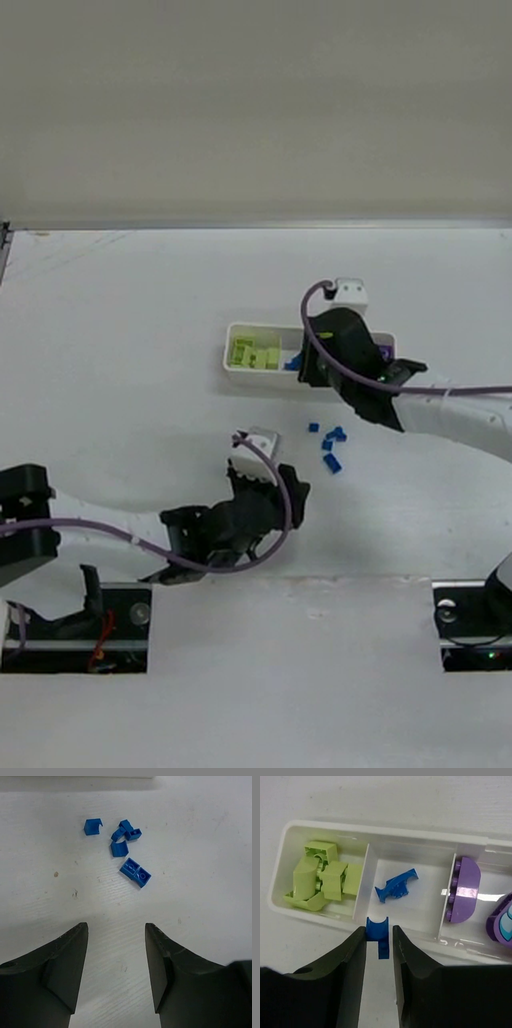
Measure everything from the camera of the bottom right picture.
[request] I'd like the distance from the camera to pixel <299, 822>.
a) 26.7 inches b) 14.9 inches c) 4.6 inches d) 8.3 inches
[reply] d
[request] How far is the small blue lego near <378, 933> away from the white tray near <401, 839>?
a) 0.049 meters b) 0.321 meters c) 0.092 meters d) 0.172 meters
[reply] c
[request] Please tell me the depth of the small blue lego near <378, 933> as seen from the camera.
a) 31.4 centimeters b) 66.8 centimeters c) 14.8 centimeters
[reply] c
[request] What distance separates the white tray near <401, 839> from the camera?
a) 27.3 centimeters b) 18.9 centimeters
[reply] b
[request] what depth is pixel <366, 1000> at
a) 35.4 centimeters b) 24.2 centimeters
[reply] b
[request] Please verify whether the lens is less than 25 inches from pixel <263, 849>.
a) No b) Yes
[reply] b
